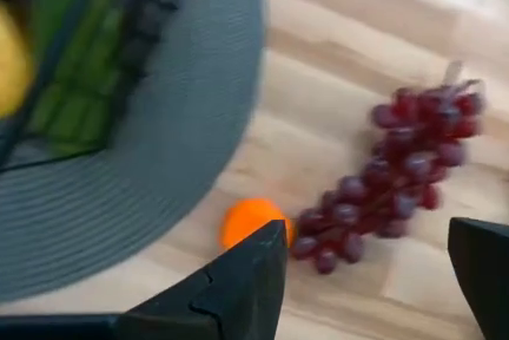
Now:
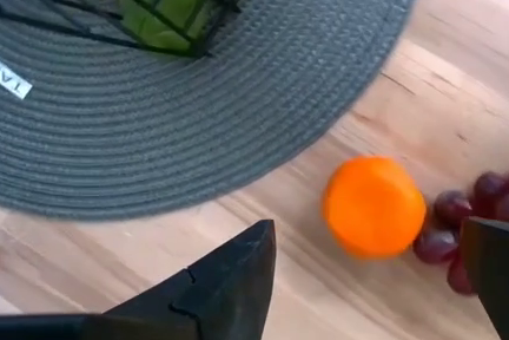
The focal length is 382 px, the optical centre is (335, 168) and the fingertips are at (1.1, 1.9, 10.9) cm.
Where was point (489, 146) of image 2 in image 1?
[326, 173]
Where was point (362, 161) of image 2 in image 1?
[242, 203]
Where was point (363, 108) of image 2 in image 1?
[237, 163]
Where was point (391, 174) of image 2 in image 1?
[264, 206]
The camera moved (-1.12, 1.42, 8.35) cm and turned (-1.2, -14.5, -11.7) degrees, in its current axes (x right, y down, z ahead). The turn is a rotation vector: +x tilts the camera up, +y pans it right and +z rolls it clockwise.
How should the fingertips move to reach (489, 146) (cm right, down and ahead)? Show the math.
Same point in image 1: (326, 173)
Lens distortion: small
Corrected for the turn = (326, 173) rotated by (1.2, 14.5, 11.7) degrees = (424, 173)
Parallax in x = 424 − 489 = -65 px
Pixels from centre = 424 − 335 = 89 px
Depth = (focal length × move right − pixels from centre × move ahead) ÷ parallax = (382 × (-1.12) − 89 × 8.35) ÷ (-65) = (-427.84 − 743.15) ÷ (-65) = -1170.99 ÷ (-65) = 18.0 cm
Right of the camera = (x − centre x) × depth ÷ focal length = (489 − 335) × 18.0 ÷ 382 = 7.3 cm
Down from the camera = (y − centre y) × depth ÷ focal length = (146 − 168) × 18.0 ÷ 382 = -1.0 cm
Offset = (right, down, depth) − fingertips = (7.3, -1.0, 18.0) − (1.1, 1.9, 10.9) = (6.2, -2.9, 7.1) cm
Between the fingers? no
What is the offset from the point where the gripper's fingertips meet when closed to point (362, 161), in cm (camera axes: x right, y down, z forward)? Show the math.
Same point in image 1: (242, 203)
Lens distortion: small
Corrected for the turn = (242, 203) rotated by (1.2, 14.5, 11.7) degrees = (336, 185)
Parallax in x = 336 − 362 = -26 px
Pixels from centre = 336 − 335 = 1 px
Depth = (focal length × move right − pixels from centre × move ahead) ÷ parallax = (382 × (-1.12) − 1 × 8.35) ÷ (-26) = (-427.84 − 8.35) ÷ (-26) = -436.19 ÷ (-26) = 16.8 cm
Right of the camera = (x − centre x) × depth ÷ focal length = (362 − 335) × 16.8 ÷ 382 = 1.2 cm
Down from the camera = (y − centre y) × depth ÷ focal length = (161 − 168) × 16.8 ÷ 382 = -0.3 cm
Offset = (right, down, depth) − fingertips = (1.2, -0.3, 16.8) − (1.1, 1.9, 10.9) = (0.1, -2.2, 5.9) cm
Between the fingers? no
